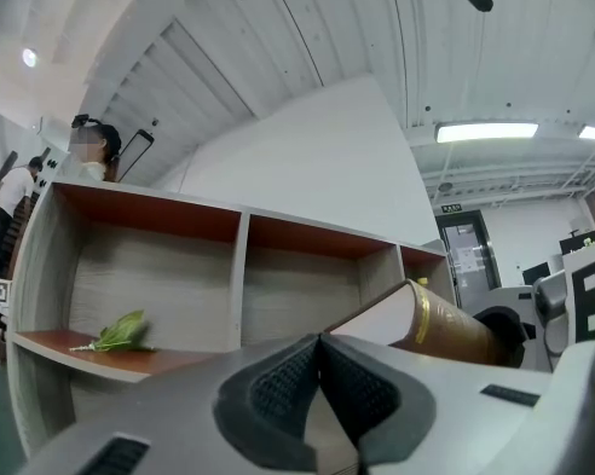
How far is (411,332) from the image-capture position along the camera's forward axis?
0.08 meters

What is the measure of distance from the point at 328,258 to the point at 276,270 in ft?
0.43

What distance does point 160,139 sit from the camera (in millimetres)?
1751

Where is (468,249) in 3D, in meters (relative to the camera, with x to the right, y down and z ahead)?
(3.104, 0.193, 2.521)

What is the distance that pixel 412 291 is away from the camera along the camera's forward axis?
3.72 inches

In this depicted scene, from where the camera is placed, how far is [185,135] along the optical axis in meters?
1.77

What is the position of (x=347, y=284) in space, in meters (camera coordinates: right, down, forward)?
(0.121, 0.114, 0.421)

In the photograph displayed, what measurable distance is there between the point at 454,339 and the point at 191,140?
2501 millimetres

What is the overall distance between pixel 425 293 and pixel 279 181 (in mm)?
1061

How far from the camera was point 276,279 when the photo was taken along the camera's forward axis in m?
0.36

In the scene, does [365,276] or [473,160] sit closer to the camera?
[365,276]

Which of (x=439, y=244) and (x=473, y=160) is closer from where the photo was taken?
(x=439, y=244)

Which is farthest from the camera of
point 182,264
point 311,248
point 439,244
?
point 439,244

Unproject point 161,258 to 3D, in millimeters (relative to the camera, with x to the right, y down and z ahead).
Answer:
(-241, 34, 285)

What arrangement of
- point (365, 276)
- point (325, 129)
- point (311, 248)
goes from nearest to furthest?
point (311, 248) → point (365, 276) → point (325, 129)

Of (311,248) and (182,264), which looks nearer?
(182,264)

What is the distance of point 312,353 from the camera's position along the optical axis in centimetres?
9.8

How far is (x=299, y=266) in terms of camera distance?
389 millimetres

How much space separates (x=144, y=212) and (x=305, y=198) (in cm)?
77.4

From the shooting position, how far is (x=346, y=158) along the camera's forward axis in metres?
0.91

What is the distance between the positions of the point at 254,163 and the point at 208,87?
97.0 cm

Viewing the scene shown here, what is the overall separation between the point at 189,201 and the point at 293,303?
26.2 centimetres

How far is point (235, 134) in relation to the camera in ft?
5.28
